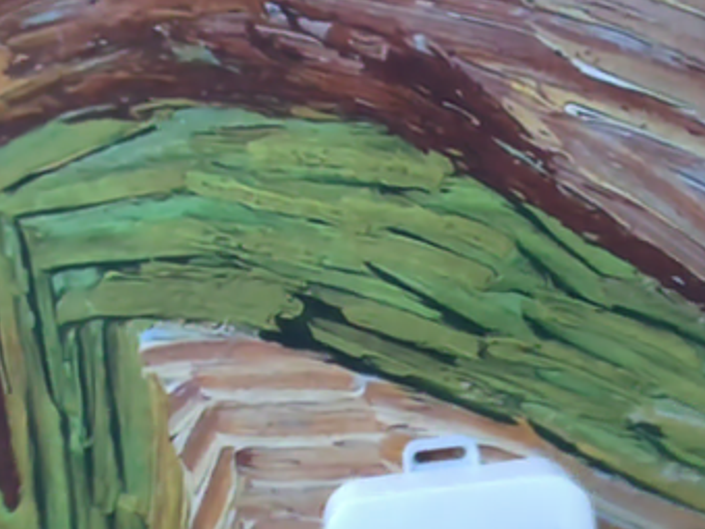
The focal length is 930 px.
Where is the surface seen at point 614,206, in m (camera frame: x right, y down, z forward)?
(0.078, -0.017, 0.264)

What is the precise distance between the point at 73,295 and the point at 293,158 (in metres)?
0.07

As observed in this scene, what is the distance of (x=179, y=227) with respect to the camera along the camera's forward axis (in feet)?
0.87

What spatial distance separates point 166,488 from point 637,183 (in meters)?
0.17

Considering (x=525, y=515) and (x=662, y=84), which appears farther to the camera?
(x=662, y=84)

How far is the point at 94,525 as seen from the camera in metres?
0.27

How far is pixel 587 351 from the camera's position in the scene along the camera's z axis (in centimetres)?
26.5

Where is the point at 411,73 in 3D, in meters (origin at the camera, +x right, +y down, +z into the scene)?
(0.017, -0.055, 0.265)

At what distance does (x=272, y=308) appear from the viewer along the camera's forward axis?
10.42 inches

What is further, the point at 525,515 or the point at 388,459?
the point at 388,459

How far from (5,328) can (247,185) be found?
0.264ft

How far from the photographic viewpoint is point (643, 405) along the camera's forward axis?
0.27 m

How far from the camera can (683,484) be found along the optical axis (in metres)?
0.27

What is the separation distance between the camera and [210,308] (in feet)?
0.87

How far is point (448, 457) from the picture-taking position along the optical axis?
0.867ft

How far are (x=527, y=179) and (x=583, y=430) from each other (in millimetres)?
77

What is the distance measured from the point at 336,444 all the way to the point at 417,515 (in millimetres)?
37

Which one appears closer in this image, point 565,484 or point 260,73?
point 565,484

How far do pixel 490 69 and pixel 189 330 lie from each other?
0.12 meters

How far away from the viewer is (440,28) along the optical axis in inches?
10.43

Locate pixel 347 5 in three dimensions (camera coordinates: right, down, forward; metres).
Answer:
(-0.001, -0.074, 0.265)
